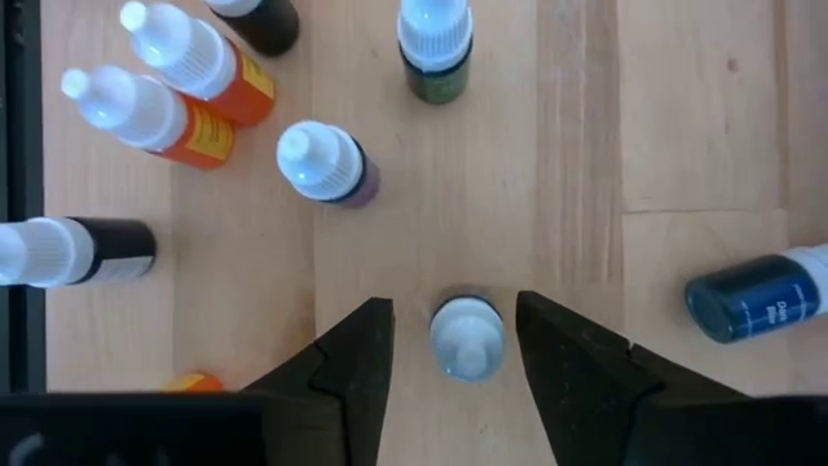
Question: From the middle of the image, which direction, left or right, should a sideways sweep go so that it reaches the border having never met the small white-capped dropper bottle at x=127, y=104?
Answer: Right.

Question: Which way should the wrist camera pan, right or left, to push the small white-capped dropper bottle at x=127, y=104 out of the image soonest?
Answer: Right.

